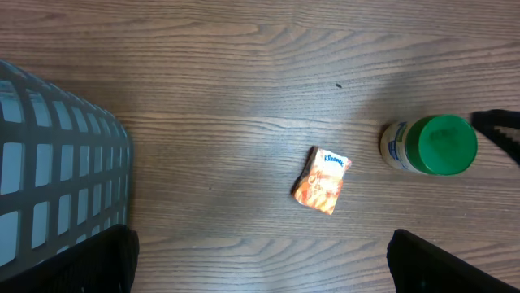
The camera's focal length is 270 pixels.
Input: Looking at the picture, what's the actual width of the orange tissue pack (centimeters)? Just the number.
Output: 5.1
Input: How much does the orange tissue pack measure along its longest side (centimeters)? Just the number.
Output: 7.2
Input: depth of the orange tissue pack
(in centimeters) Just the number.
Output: 32.5
